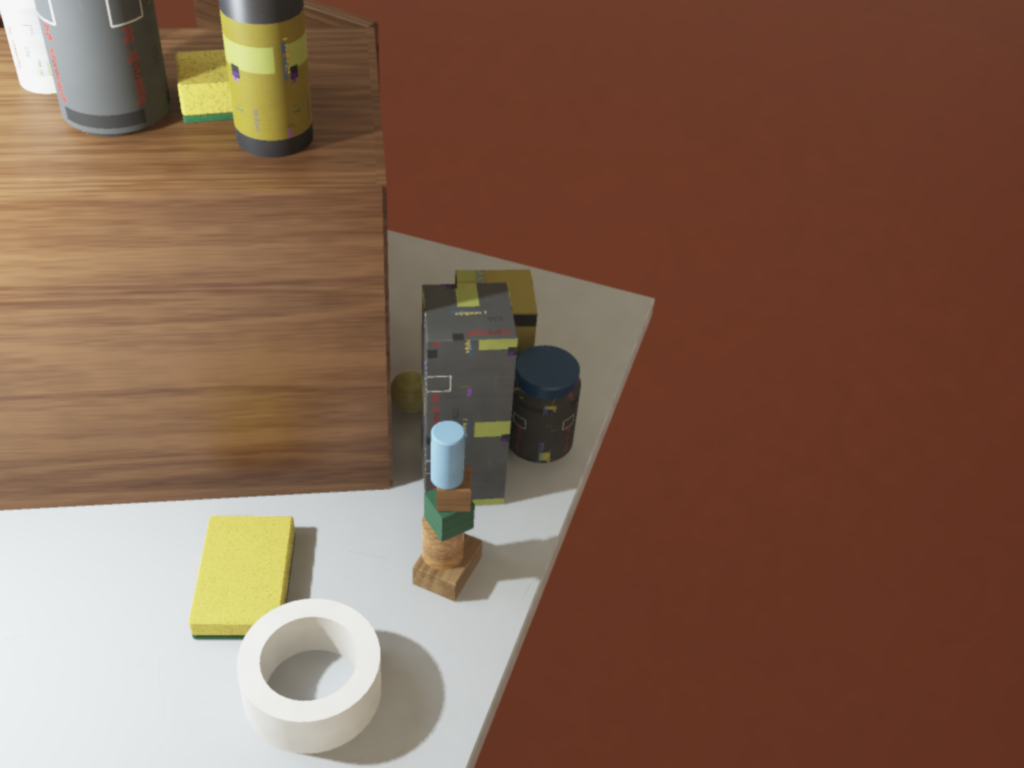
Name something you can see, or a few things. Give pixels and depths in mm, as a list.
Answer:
- ball [407,391]: 1106 mm
- sponge [241,574]: 949 mm

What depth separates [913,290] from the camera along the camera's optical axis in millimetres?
2590

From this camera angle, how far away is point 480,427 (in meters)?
0.978

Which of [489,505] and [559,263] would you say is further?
[559,263]

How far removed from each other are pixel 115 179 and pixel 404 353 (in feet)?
1.438

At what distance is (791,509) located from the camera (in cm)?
208.2

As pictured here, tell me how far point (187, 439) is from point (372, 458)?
0.165 metres

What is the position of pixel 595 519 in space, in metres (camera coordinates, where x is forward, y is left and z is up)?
(2.037, -0.152, -0.247)

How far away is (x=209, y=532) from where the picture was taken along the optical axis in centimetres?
97.9

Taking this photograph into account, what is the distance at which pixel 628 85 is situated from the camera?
320.9cm

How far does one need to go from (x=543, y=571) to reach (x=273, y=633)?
0.248 meters

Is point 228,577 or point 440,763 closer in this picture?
point 440,763

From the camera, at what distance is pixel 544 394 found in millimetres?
1028

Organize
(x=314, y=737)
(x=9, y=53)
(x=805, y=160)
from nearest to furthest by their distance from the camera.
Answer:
(x=314, y=737), (x=9, y=53), (x=805, y=160)

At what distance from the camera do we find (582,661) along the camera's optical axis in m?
1.819

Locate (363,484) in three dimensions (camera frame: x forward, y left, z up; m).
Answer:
(1.051, 0.140, -0.095)

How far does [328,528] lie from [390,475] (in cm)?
7.7

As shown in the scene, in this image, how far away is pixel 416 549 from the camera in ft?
3.316
